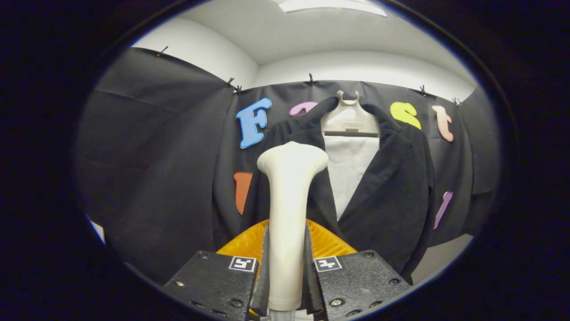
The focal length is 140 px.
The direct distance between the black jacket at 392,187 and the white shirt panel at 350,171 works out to 87 millimetres.
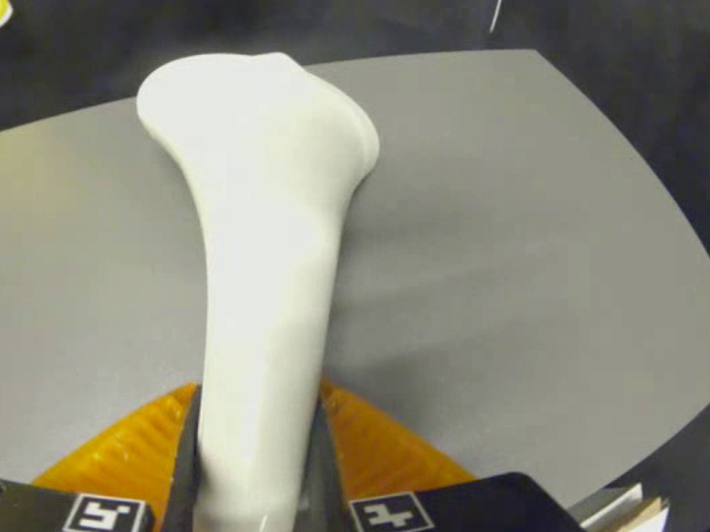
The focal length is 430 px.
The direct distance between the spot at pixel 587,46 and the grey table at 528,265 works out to 405 millimetres.
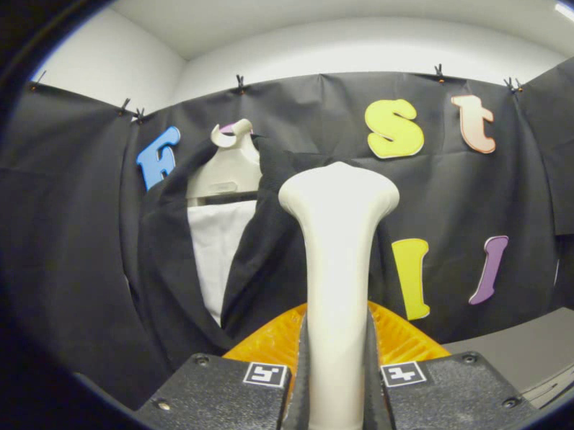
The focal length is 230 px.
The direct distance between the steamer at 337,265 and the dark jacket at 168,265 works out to 246 millimetres.
